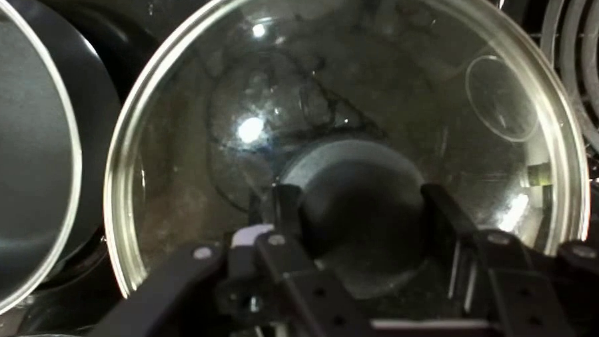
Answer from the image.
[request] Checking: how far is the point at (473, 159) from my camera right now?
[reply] 21.8 centimeters or so.
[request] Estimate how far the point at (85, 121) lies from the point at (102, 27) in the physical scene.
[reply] About 9.8 centimeters apart.
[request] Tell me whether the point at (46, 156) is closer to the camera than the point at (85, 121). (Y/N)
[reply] N.
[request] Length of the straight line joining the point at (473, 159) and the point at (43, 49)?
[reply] Looks like 20.2 centimeters.
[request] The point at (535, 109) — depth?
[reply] I'd say 20.1 centimeters.
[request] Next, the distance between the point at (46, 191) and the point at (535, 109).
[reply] Estimated: 29.4 centimeters.
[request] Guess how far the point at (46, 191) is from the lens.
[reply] About 32.2 centimeters.
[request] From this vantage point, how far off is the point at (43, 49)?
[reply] It's about 22.3 centimeters away.
